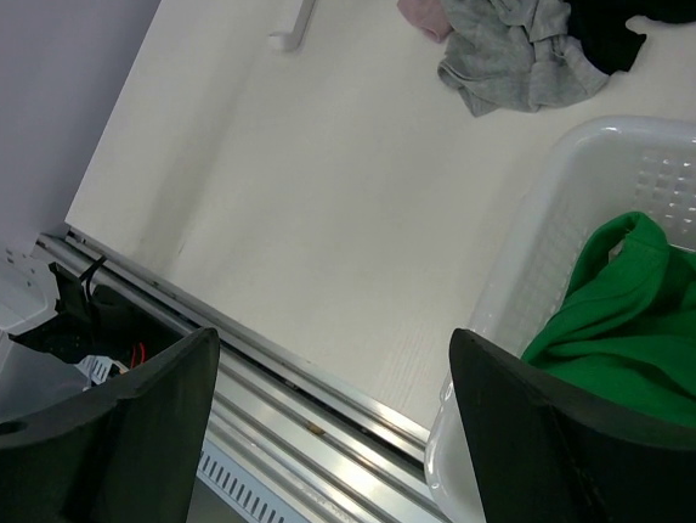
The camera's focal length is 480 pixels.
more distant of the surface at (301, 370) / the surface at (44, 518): the surface at (301, 370)
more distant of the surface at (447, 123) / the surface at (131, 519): the surface at (447, 123)
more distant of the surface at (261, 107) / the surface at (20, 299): the surface at (261, 107)
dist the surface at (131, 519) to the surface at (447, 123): 440mm
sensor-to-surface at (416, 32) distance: 507mm
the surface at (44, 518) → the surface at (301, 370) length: 426mm
